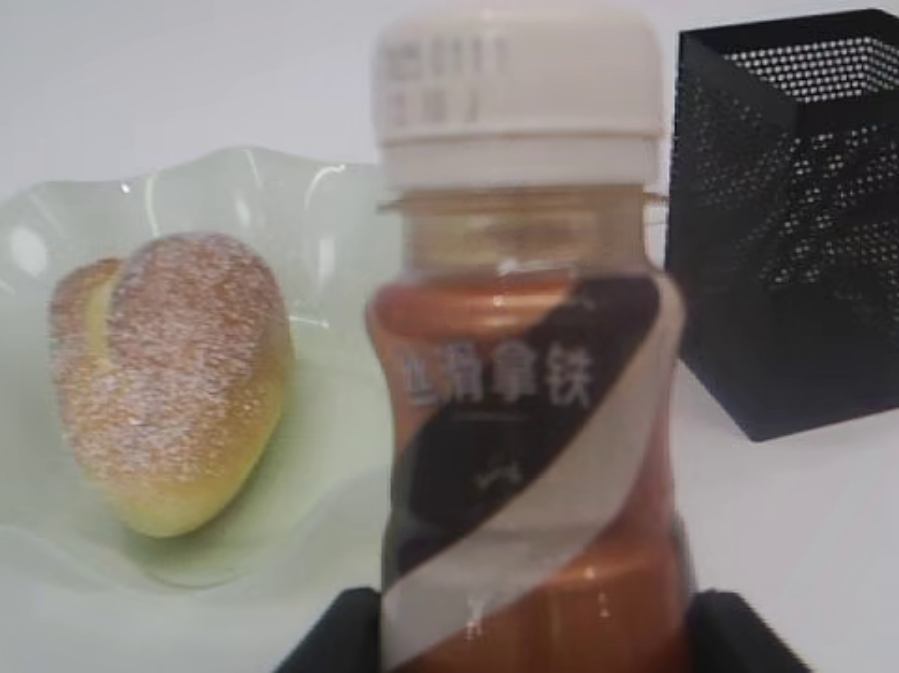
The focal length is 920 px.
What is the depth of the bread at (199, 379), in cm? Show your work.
Actual span ≈ 6.8 cm
Endpoints: (61, 406), (290, 363)
Span in the image = √((290 - 61)² + (406 - 363)²) = 233 px
Distance = focal length · actual span / span in the image = 920 · 6.8 / 233 = 26.8 cm
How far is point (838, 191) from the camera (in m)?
0.264
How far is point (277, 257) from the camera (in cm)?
34.2
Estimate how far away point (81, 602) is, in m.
0.237
